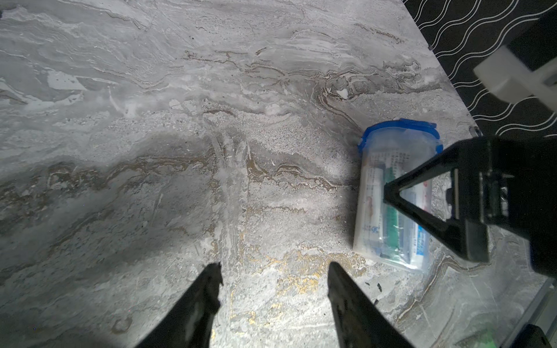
- true distance pixel (146, 163) to pixel (422, 139): 30.3cm.
- pixel (173, 119) distance from pixel (342, 121): 23.5cm.
- further back: pixel (173, 119) or pixel (342, 121): Pixel (342, 121).
- Euclidean distance pixel (297, 310) to pixel (297, 151): 17.2cm.
